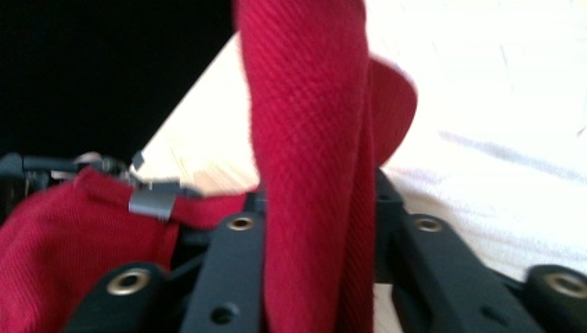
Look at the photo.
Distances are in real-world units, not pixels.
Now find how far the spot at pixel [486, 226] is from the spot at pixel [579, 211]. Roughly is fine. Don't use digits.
Four centimetres.

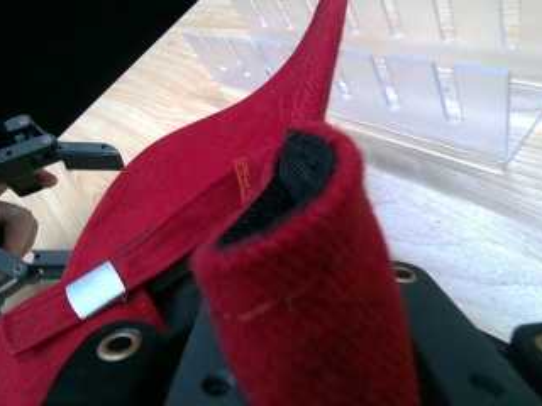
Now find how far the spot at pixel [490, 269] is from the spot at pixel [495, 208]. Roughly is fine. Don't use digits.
Four centimetres.

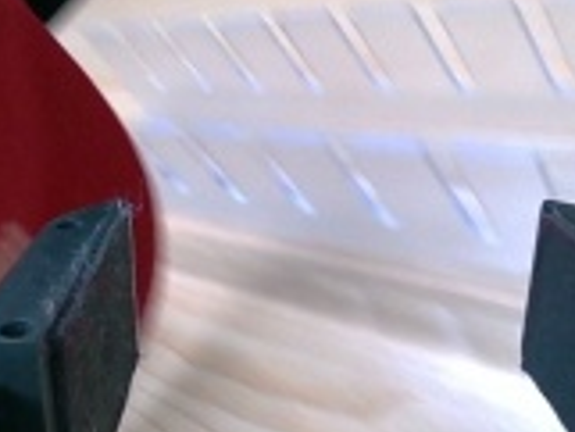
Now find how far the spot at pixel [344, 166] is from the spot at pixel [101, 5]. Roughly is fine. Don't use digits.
Forty-three centimetres.

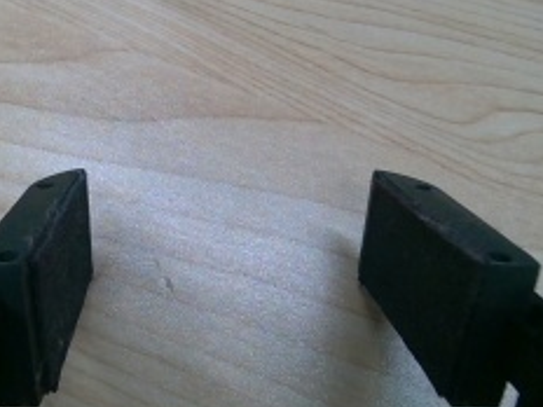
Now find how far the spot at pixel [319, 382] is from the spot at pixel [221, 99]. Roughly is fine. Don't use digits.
Seven centimetres.

